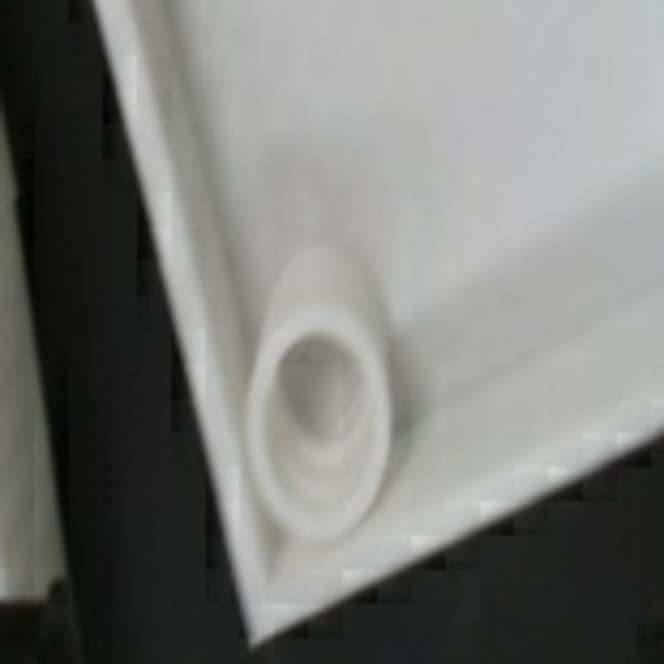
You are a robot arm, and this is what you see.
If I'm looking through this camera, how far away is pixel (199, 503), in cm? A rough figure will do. About 19 cm.
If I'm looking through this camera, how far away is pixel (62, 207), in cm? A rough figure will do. About 17 cm.
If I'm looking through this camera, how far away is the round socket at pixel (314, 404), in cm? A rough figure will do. About 18 cm.
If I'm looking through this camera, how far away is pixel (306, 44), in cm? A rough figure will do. About 16 cm.
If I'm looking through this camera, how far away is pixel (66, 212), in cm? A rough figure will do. About 17 cm.
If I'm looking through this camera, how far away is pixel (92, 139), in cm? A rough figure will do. About 17 cm.
